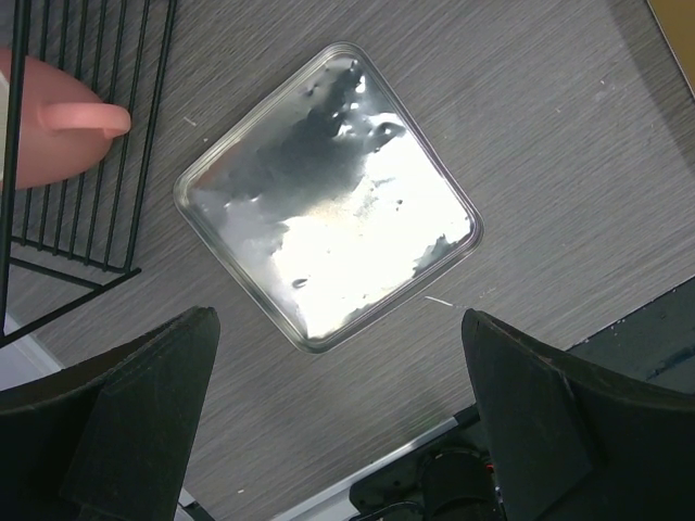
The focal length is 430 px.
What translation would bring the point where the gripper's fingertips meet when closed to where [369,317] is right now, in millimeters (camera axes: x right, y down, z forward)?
(21, 28, 211)

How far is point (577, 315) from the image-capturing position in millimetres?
350

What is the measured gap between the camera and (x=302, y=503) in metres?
0.42

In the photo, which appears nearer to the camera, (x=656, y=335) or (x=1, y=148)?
(x=1, y=148)

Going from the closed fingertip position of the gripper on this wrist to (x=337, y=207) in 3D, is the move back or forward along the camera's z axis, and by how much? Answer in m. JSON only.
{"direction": "forward", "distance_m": 0.187}

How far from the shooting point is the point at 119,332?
378 millimetres

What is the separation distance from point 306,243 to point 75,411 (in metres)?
0.28

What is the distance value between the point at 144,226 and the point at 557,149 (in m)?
0.33

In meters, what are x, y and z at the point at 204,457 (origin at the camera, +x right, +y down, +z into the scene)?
(-0.139, 0.189, 0.410)

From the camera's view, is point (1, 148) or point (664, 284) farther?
point (664, 284)

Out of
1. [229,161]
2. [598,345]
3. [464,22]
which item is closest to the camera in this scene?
[464,22]

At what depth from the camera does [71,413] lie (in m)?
0.07

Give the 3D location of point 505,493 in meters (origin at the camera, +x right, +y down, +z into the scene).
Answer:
(0.041, 0.060, 0.110)

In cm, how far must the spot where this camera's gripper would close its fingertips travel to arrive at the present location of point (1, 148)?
19.5

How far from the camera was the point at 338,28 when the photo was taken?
0.30 metres

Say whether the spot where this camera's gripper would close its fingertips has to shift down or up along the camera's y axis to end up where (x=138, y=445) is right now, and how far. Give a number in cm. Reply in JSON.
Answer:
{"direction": "down", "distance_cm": 2.2}

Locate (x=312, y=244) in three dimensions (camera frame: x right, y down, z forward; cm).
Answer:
(-2.9, -1.5, 34.5)

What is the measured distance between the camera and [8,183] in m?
0.20

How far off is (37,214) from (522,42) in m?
0.40

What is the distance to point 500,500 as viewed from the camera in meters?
0.35

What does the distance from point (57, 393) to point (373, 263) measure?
0.28 m

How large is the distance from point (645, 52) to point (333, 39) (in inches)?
8.62

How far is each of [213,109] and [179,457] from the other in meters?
0.27

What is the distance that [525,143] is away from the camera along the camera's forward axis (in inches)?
12.43

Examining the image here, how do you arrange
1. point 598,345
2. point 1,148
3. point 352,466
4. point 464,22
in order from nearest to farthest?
point 1,148, point 464,22, point 598,345, point 352,466

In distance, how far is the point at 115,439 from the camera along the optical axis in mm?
83

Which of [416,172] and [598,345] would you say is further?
[598,345]
